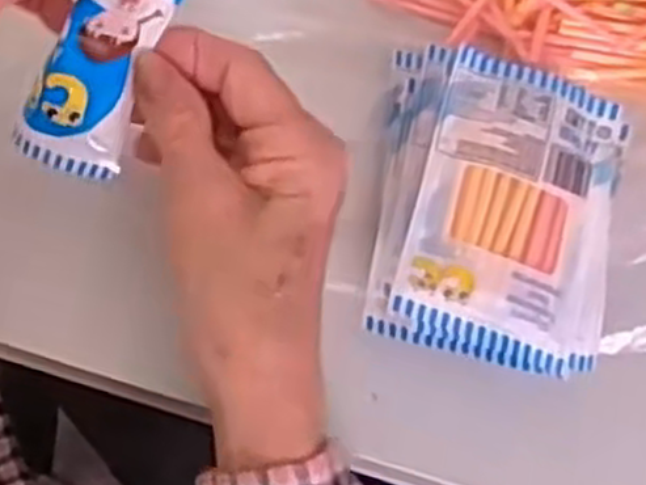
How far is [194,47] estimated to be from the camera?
0.330 metres

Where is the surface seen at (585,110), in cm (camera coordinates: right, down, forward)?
(9.4, -5.0, 39.8)

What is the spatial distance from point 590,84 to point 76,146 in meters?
0.218

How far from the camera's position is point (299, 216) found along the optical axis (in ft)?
1.041

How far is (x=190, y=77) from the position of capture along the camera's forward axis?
0.331 meters

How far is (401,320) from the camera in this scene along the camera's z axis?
383 mm

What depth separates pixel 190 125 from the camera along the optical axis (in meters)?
0.321

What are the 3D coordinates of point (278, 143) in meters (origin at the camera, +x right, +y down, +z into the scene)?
(-0.014, -0.031, 0.318)

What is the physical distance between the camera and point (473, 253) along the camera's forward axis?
371mm

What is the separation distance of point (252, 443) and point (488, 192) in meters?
0.127

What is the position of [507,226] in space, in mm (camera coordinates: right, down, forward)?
(62, -7, 378)

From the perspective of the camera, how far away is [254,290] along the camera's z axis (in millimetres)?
311

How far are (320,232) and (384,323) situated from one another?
74 mm

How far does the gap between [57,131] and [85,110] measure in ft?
0.043

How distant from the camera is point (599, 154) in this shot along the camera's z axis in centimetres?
39.9

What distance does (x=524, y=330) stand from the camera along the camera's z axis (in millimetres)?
370
